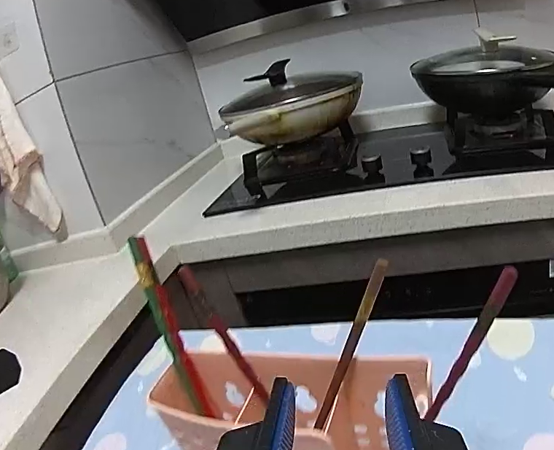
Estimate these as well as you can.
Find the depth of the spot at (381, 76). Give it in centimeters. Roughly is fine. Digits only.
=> 114
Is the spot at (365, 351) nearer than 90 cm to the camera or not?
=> Yes
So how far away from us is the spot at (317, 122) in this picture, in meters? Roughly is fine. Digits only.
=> 0.88
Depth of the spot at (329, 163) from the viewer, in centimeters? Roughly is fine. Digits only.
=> 94
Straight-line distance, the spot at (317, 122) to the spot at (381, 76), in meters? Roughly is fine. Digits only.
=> 0.38
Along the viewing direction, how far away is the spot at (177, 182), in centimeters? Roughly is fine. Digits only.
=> 110
